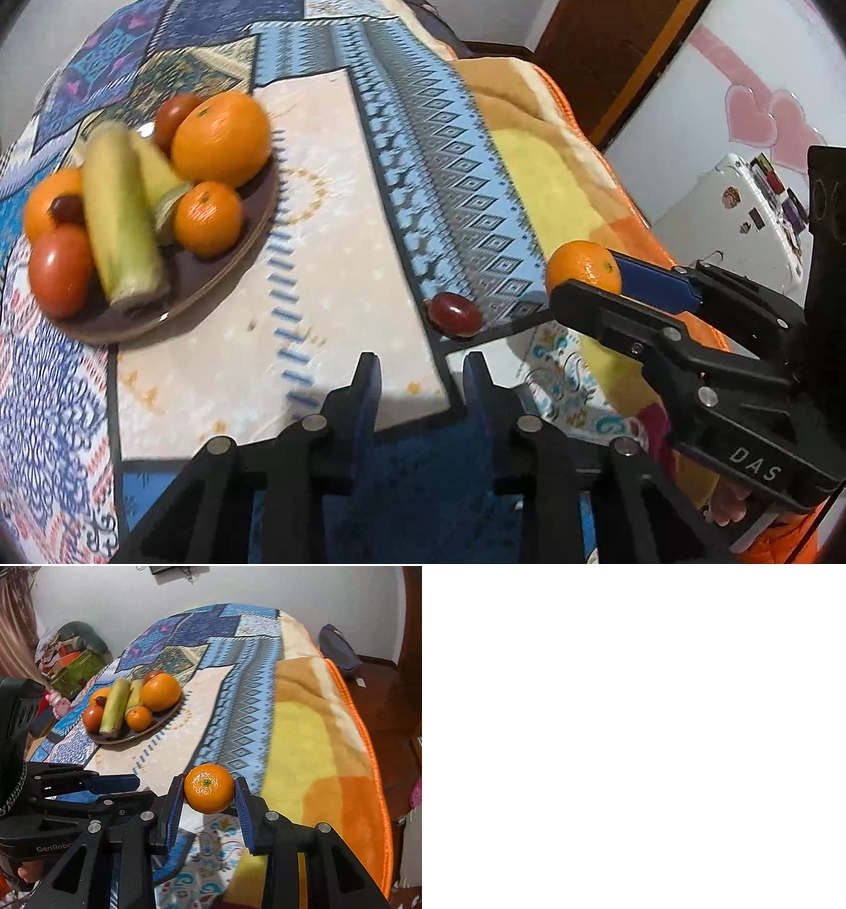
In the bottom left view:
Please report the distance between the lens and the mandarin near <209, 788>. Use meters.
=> The depth is 0.104 m.
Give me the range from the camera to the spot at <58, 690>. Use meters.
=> Close to 1.203 m.
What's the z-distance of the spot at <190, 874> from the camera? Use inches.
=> About 4.6 in from the camera.
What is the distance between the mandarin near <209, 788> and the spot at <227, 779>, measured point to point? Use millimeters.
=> roughly 13 mm
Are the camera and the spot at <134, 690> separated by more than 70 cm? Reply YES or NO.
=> NO
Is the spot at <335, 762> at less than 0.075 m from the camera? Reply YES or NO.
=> NO
